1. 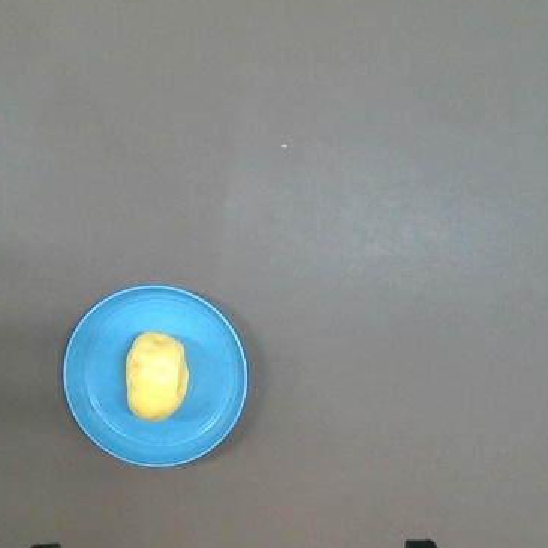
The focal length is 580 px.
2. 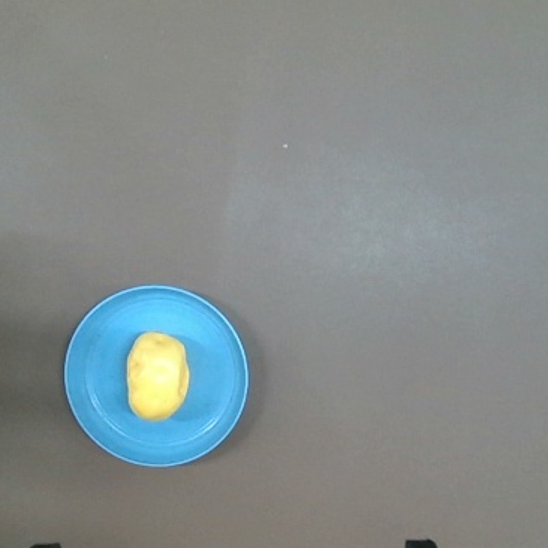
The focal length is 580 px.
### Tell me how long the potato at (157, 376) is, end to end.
9.2 cm.

